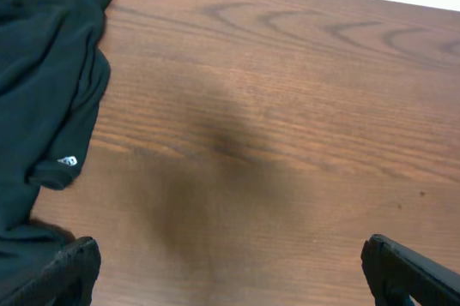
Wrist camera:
how far sideways is the garment at pixel <33, 69> from the tool tip
Roughly is fine. Reply in plain English. -> 230 millimeters left or so.
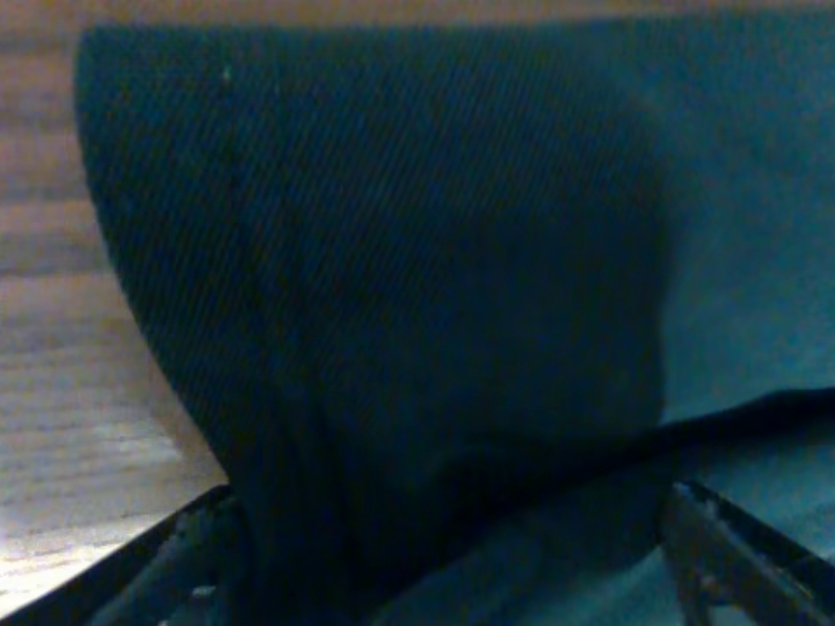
how far sideways is the garment at pixel <498, 246> from the tool tip
Roughly is fine. Reply in plain English. -> 7 millimeters right or so.
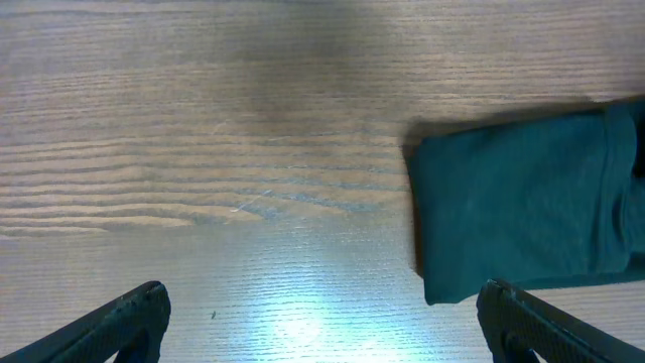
how far sideways is the garment at pixel <529, 191> from the tool tip
Roughly is fine. Reply in plain English. -> 173 millimeters right or so.
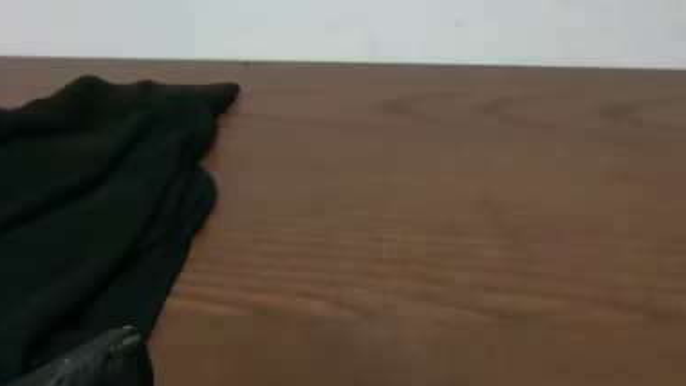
how far sideways is the garment at pixel <31, 210> from the tool tip
Roughly is fine. Reply in plain English. -> 237 millimeters left or so.
